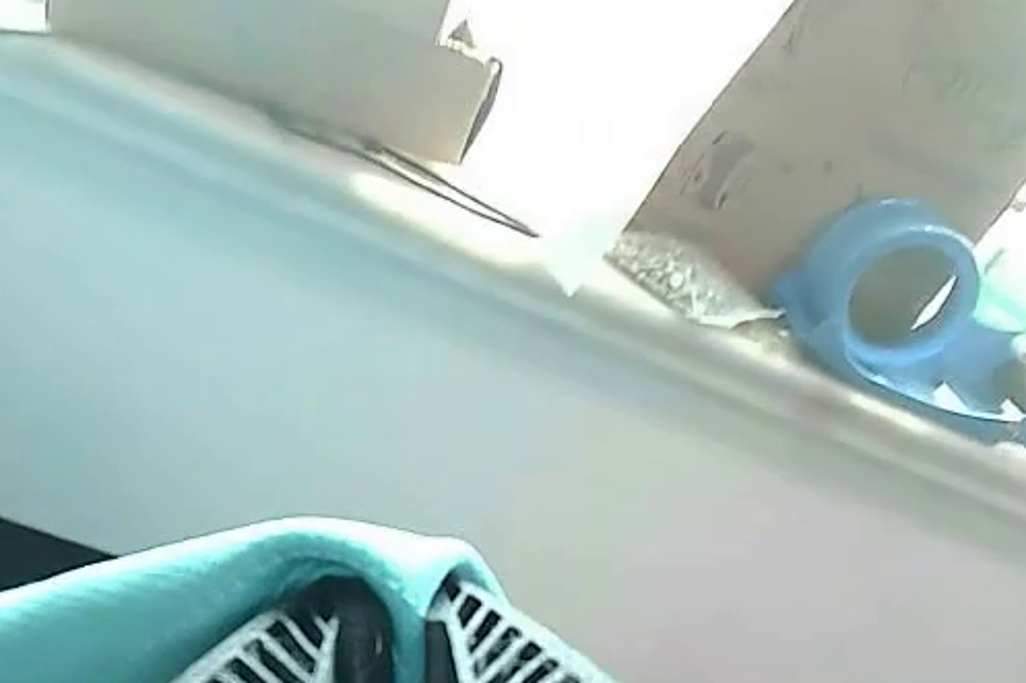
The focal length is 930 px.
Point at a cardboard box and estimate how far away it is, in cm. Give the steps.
Location: (944, 102)
Edges: (767, 39), (997, 216)
Size in the image = √((997 − 767)² + (216 − 39)²) = 290 px
True size ≈ 16.5 cm
Distance = focal length × true size ÷ size in the image = 930 × 16.5 ÷ 290 = 52.9 cm
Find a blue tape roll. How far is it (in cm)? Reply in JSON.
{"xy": [882, 318], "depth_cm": 54.6}
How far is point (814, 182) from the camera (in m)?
0.522
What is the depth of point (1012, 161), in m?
0.506
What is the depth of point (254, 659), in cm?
10.7
